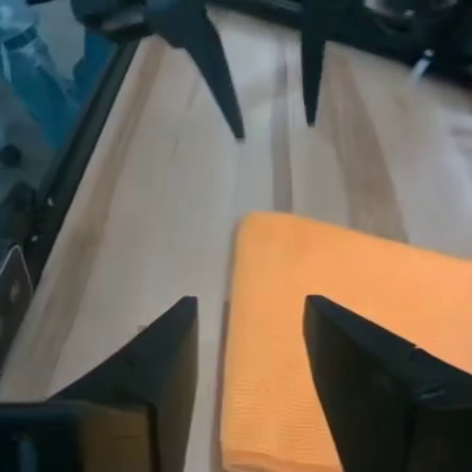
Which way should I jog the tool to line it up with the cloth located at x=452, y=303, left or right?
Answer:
Right, that's it.
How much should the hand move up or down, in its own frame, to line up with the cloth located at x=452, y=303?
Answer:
The gripper should go 88 millimeters down.
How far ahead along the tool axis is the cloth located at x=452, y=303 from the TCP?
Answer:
160 millimeters.
